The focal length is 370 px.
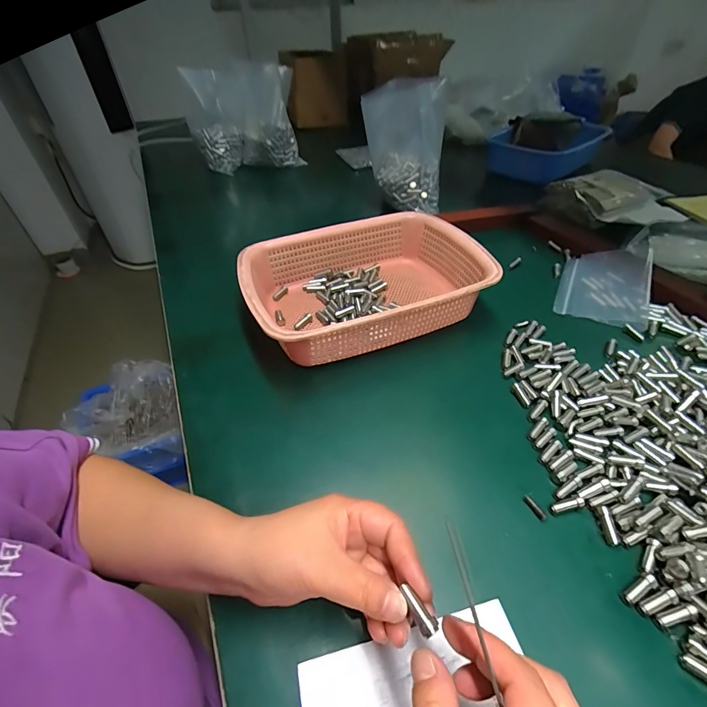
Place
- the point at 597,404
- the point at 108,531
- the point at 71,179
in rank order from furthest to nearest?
the point at 71,179
the point at 597,404
the point at 108,531

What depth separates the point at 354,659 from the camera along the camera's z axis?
0.765 feet

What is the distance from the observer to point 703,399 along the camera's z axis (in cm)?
36.5

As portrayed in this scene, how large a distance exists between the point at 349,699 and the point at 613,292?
565 millimetres

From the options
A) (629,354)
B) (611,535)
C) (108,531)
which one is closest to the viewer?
(108,531)

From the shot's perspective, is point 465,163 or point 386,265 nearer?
point 386,265

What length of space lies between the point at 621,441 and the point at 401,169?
58.5 cm

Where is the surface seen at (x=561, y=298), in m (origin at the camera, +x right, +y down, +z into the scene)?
(0.296, -0.078, 0.524)

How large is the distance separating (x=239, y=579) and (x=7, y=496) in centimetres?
13.8

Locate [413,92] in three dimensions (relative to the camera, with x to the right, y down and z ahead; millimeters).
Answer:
(102, -447, 630)

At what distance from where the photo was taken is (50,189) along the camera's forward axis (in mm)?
1890

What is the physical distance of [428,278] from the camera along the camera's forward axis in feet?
1.784

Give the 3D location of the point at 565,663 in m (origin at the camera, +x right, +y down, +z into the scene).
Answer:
(0.140, 0.205, 0.243)

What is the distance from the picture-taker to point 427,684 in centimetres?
17.1

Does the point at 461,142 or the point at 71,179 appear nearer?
the point at 461,142

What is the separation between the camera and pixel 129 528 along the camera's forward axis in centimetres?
25.6

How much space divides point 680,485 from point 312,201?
1.128 m

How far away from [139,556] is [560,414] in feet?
1.245

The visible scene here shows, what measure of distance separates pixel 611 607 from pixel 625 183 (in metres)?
0.764

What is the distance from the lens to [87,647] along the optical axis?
0.188 metres

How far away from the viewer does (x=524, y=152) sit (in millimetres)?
908

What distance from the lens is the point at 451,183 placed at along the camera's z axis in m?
1.172

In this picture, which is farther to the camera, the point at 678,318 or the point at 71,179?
the point at 71,179
